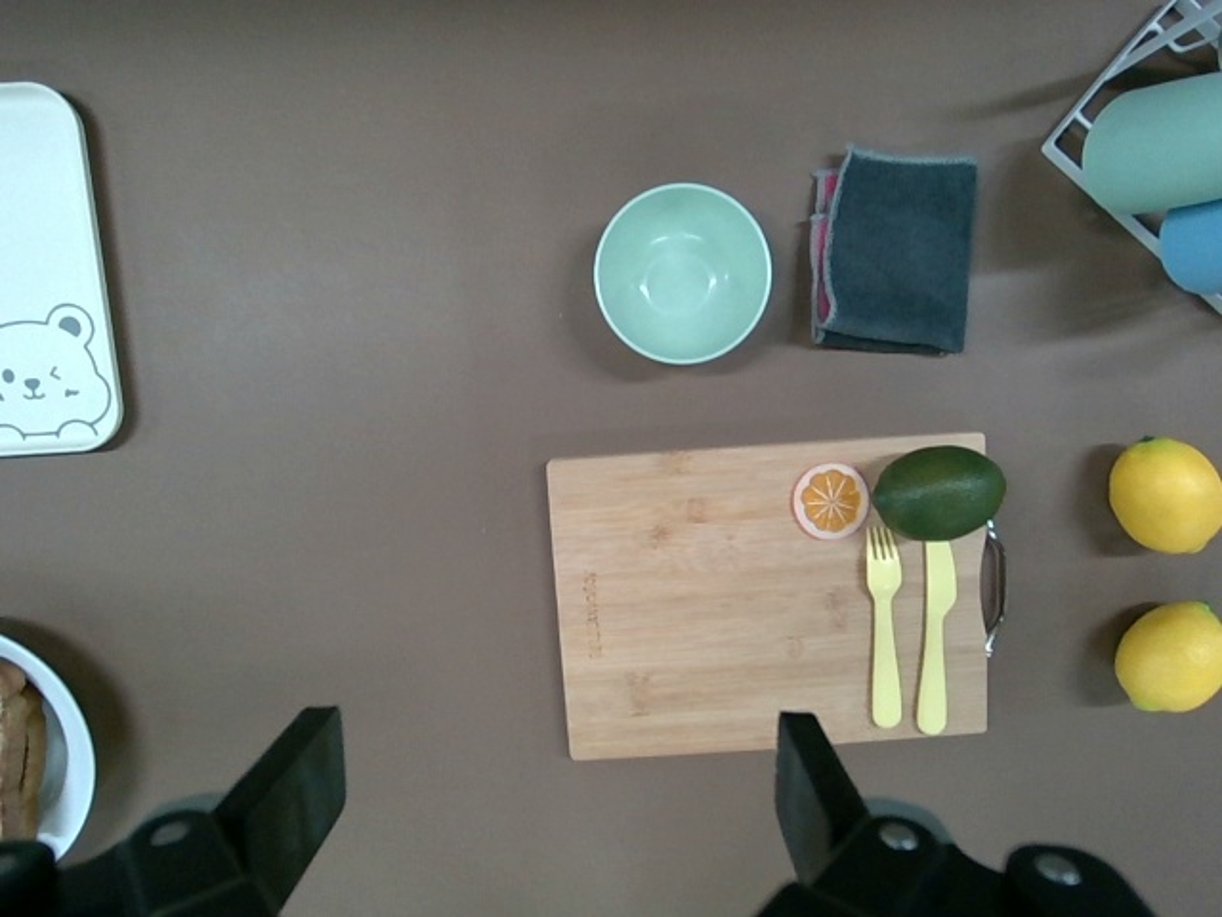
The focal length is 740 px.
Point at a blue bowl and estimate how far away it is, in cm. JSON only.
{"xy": [680, 262], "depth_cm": 53.7}
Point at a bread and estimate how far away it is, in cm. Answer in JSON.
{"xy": [31, 749], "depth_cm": 57.0}
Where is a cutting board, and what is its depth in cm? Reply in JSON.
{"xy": [711, 619], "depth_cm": 56.7}
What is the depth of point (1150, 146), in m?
0.45
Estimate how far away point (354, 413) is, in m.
0.57
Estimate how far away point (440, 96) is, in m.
0.54
